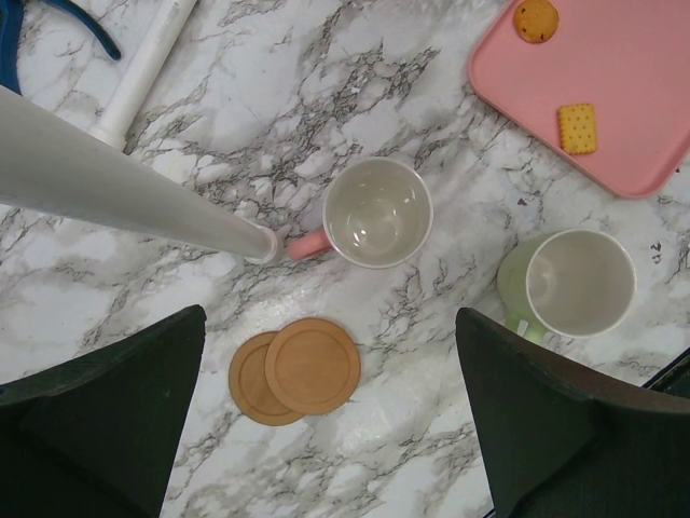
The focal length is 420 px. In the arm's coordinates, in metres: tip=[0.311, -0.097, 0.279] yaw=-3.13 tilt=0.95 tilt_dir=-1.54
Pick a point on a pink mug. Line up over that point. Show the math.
Pink mug: pixel (377, 204)
Where the gripper would land: (349, 304)
Gap right in the image ≈ 0.027 m
Gap up in the image ≈ 0.094 m
Image right, in the arm's axes = (cos(yaw), sin(yaw)) = (cos(-3.13), sin(-3.13)) = (-1.000, -0.012)
Image up, in the arm's axes = (-sin(yaw), cos(yaw)) = (0.012, -1.000)
Move = gap right * image right + gap up * image up = 0.027 * (-1.000, -0.012) + 0.094 * (0.012, -1.000) = (-0.026, -0.094) m
Goal = tip + move = (0.311, -0.097) + (-0.026, -0.094) = (0.285, -0.191) m
Length of the move = sqrt((-0.026)^2 + (-0.094)^2) = 0.098 m
Lined up already (within 0.02 m)? 0.098 >= 0.02, so no
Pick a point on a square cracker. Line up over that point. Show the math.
Square cracker: pixel (576, 118)
Where the gripper would land: (349, 304)
Gap right in the image ≈ 0.217 m
Gap up in the image ≈ 0.176 m
Image right, in the arm's axes = (cos(yaw), sin(yaw)) = (cos(-3.13), sin(-3.13)) = (-1.000, -0.012)
Image up, in the arm's axes = (-sin(yaw), cos(yaw)) = (0.012, -1.000)
Move = gap right * image right + gap up * image up = 0.217 * (-1.000, -0.012) + 0.176 * (0.012, -1.000) = (-0.215, -0.179) m
Goal = tip + move = (0.311, -0.097) + (-0.215, -0.179) = (0.096, -0.276) m
Length of the move = sqrt((-0.215)^2 + (-0.179)^2) = 0.280 m
Lined up already (within 0.02 m)? 0.280 >= 0.02, so no
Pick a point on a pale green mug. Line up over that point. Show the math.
Pale green mug: pixel (566, 281)
Where the gripper would land: (349, 304)
Gap right in the image ≈ 0.198 m
Gap up in the image ≈ 0.022 m
Image right, in the arm's axes = (cos(yaw), sin(yaw)) = (cos(-3.13), sin(-3.13)) = (-1.000, -0.012)
Image up, in the arm's axes = (-sin(yaw), cos(yaw)) = (0.012, -1.000)
Move = gap right * image right + gap up * image up = 0.198 * (-1.000, -0.012) + 0.022 * (0.012, -1.000) = (-0.198, -0.024) m
Goal = tip + move = (0.311, -0.097) + (-0.198, -0.024) = (0.113, -0.121) m
Length of the move = sqrt((-0.198)^2 + (-0.024)^2) = 0.199 m
Lined up already (within 0.02 m)? 0.199 >= 0.02, so no
